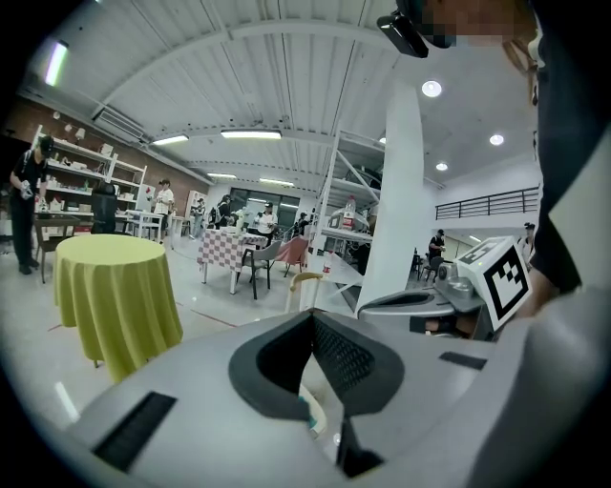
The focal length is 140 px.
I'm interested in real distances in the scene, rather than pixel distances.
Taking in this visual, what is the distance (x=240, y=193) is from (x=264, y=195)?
0.953 m

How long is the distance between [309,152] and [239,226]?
2592 mm

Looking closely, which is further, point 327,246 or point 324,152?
point 327,246

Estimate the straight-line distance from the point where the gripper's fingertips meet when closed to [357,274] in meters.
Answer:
1.547

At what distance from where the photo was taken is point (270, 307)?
1.635 m

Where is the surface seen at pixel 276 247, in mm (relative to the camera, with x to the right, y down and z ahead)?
(-422, 60, 1895)

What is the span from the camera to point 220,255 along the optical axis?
1688 mm

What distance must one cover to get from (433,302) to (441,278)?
44mm

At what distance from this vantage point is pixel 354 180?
49.47 inches

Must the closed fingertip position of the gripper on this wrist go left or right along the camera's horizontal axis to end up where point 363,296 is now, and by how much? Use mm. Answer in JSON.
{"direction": "right", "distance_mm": 438}

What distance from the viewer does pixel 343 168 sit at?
5.575 ft

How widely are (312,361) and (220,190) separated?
5867mm

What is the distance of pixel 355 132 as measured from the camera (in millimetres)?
2158

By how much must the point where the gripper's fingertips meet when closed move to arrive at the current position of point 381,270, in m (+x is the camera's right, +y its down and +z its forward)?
(0.521, 0.145, 0.866)

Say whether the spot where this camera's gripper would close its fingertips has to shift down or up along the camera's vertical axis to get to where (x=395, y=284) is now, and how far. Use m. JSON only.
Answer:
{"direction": "down", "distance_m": 0.253}

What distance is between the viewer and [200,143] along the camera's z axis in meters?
2.948

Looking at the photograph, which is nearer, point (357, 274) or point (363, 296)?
point (363, 296)

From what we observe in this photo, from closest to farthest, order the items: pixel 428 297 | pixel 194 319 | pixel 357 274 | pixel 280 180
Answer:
pixel 428 297 < pixel 194 319 < pixel 357 274 < pixel 280 180

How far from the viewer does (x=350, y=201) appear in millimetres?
1233

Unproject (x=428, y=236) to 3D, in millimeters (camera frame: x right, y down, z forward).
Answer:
(5999, -300, 6052)

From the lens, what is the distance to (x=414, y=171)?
0.897 meters

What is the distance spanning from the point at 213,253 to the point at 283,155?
3089 mm

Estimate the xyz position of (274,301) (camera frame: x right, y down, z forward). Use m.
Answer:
(-0.441, 0.773, 1.796)

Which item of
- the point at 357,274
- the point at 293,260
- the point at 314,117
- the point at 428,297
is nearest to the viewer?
the point at 428,297

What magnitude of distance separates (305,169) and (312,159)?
68.4 centimetres

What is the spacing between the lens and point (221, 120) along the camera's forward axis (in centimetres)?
214.6

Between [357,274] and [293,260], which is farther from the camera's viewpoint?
[293,260]
